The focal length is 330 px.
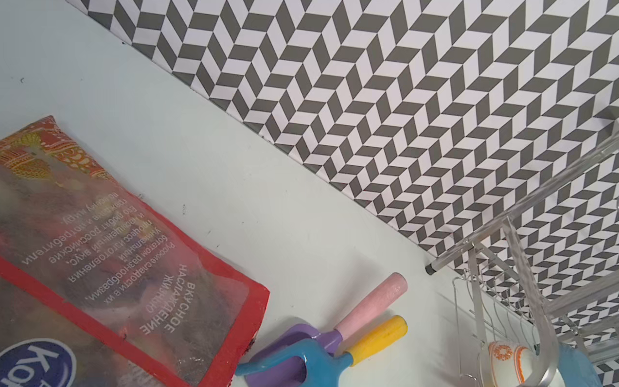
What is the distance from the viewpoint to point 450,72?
403 mm

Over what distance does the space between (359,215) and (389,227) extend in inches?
2.83

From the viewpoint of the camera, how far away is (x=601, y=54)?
35.9 cm

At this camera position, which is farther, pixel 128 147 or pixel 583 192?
pixel 583 192

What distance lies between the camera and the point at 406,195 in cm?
52.0

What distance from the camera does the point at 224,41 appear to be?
1.401 ft

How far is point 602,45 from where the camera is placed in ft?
1.161

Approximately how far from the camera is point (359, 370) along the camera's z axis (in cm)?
34.9

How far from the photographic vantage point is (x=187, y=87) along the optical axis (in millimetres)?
467

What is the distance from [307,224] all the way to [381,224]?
16.6cm

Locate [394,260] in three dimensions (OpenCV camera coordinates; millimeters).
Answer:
(140, 103, 513)

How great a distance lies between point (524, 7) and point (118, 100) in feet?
1.496

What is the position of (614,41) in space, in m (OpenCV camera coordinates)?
(0.342, -0.161, 0.349)

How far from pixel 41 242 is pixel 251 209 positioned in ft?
0.676

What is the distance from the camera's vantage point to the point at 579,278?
57.2 cm

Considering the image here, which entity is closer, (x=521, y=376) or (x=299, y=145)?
(x=521, y=376)

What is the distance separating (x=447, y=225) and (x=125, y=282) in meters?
0.478

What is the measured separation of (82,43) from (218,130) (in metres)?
0.169

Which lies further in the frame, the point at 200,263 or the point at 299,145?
the point at 299,145

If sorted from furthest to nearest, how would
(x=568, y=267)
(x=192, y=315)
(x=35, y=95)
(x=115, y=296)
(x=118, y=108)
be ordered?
(x=568, y=267) → (x=118, y=108) → (x=35, y=95) → (x=192, y=315) → (x=115, y=296)

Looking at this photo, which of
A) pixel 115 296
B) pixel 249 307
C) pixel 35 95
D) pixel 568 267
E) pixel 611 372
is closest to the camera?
pixel 115 296

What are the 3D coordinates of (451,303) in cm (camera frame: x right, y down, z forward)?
(24.8, 17.9, 53.6)

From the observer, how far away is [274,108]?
46.7cm
